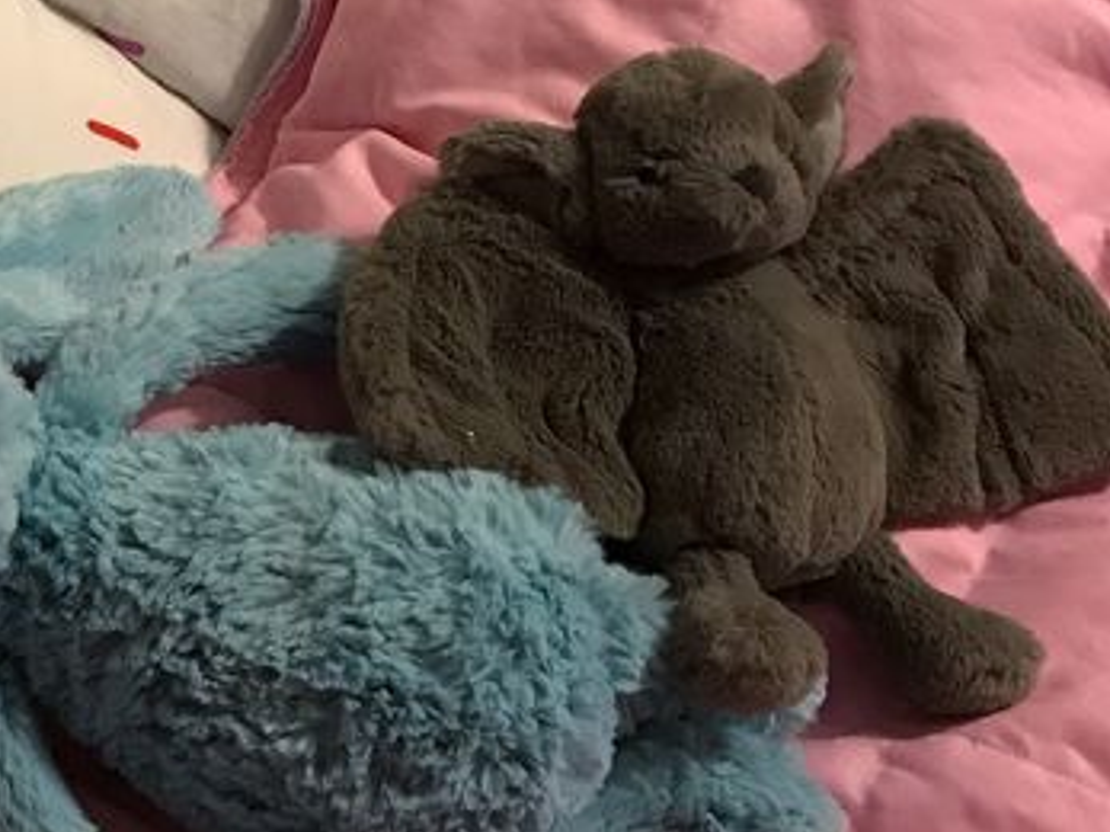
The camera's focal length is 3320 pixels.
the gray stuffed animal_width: 187 millimeters
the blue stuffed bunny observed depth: 779 millimeters
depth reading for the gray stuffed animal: 804 millimeters
